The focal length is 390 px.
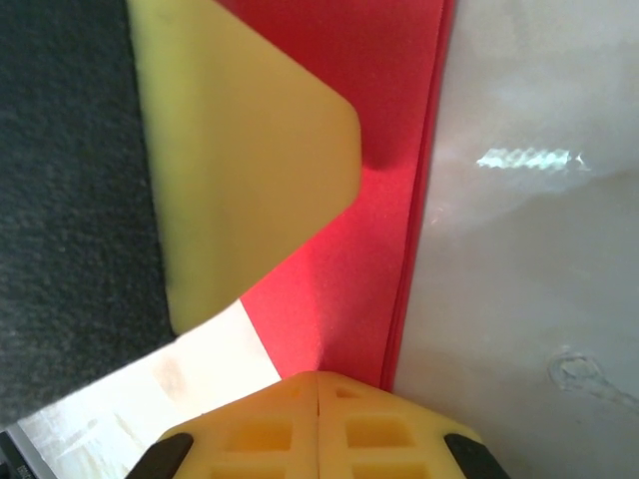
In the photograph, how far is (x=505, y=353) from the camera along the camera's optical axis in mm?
64

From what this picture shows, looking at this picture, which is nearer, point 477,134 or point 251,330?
point 477,134

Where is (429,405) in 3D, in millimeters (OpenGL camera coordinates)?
(21, -31, -75)

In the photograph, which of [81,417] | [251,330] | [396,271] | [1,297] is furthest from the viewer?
[81,417]

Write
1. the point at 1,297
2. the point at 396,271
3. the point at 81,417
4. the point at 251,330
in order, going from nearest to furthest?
the point at 1,297 → the point at 396,271 → the point at 251,330 → the point at 81,417

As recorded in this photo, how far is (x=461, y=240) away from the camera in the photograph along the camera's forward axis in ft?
0.213

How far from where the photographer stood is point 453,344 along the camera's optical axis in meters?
0.069

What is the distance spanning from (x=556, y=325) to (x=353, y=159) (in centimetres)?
4.1

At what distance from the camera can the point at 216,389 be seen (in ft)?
0.404

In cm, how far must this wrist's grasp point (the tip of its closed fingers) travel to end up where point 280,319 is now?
2.0

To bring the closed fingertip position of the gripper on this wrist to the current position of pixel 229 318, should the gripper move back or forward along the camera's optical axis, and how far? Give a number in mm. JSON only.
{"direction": "forward", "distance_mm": 18}

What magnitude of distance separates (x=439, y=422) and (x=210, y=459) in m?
0.038

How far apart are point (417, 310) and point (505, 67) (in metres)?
0.042

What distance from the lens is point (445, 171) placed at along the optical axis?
0.211 feet

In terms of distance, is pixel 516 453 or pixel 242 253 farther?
pixel 516 453

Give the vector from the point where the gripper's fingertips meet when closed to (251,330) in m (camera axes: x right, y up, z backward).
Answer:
(-0.019, 0.012, -0.013)

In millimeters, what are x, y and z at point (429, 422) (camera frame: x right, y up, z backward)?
(19, -31, -67)

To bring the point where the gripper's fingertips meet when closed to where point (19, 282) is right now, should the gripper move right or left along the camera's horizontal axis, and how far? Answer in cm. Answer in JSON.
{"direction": "left", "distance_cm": 2.0}

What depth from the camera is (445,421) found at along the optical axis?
6.7 cm

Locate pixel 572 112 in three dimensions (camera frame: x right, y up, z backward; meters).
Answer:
(0.034, 0.018, -0.052)

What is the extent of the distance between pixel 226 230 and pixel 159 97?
0.012 metres

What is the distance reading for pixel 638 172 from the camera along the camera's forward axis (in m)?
0.049

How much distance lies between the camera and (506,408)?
0.214ft

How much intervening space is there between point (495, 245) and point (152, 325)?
0.170 feet

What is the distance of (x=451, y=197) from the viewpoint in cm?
6.5

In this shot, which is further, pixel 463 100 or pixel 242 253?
pixel 463 100
